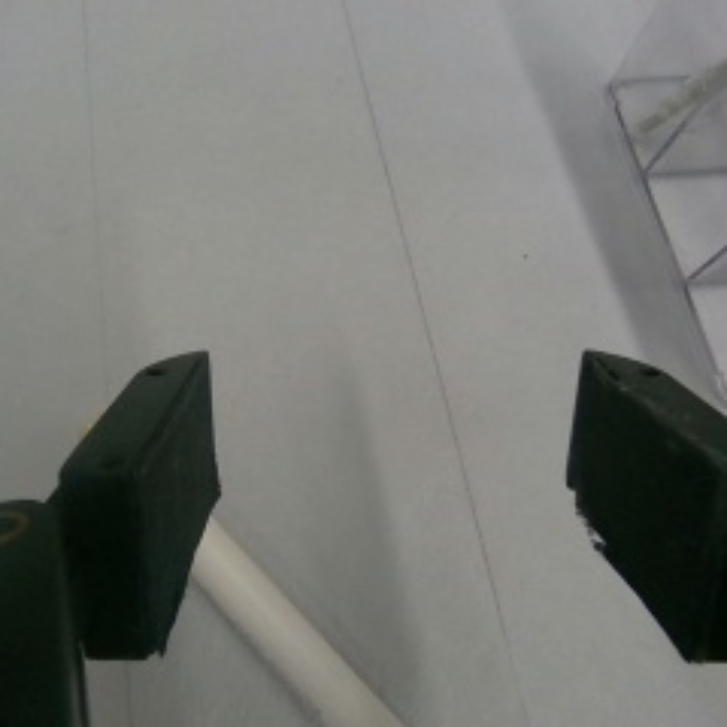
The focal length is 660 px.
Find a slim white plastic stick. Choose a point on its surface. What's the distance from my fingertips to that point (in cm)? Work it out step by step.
Where the fingertips would meet: pixel (386, 412), depth ≈ 11.2 cm
Slim white plastic stick: pixel (301, 658), depth ≈ 14.9 cm
Forward = object depth − fingertip depth = 14.9 − 11.2 = 3.7 cm
Right of the fingertips ≈ -1.6 cm
Down from the fingertips ≈ 5.9 cm
Straight-line distance = √(forward² + right² + down²) = √(3.7² + (-1.6)² + 5.9²) = 7.1 cm
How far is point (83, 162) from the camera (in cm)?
20.4
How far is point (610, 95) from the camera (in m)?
0.231
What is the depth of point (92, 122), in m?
0.210
